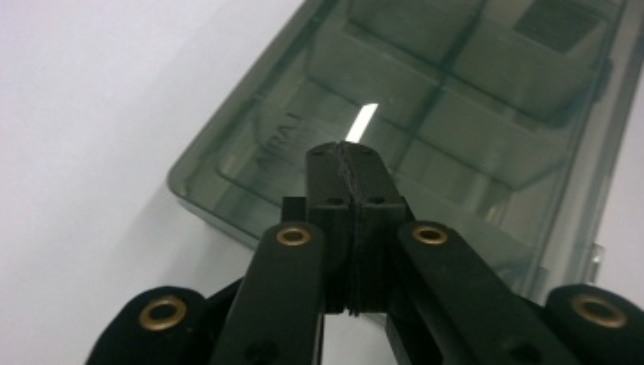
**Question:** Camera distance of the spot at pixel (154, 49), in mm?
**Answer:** It's roughly 208 mm from the lens.

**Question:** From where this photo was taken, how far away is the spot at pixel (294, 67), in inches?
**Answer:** About 7.2 in from the camera.

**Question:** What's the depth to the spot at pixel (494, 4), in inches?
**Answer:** Around 8.6 in.

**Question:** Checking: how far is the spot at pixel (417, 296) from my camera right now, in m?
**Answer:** The camera is 0.069 m from the spot at pixel (417, 296).

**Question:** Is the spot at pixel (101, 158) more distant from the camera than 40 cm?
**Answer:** no

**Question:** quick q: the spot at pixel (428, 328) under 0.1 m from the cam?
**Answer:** yes

